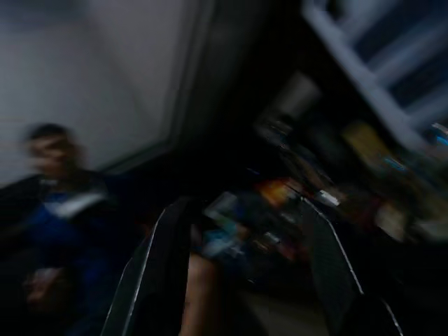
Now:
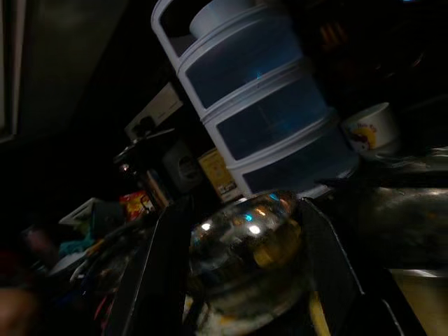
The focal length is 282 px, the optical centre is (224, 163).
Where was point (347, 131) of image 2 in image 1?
out of view
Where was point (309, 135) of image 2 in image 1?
out of view
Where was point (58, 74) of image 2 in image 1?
[203, 92]
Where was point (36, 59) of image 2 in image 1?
[191, 81]
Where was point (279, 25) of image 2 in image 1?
out of view
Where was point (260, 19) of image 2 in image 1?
out of view
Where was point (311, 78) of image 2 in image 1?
out of view
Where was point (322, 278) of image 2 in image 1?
on the gripper
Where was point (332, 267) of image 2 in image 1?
on the gripper
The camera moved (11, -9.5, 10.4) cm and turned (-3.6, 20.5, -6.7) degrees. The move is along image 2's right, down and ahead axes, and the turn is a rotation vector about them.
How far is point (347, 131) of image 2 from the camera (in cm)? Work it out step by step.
Match in image 1: out of view, so can't triangulate
Estimated depth ≈ 51.1 cm
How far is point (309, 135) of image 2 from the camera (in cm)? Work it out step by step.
Match in image 1: out of view, so can't triangulate
Estimated depth ≈ 45.6 cm
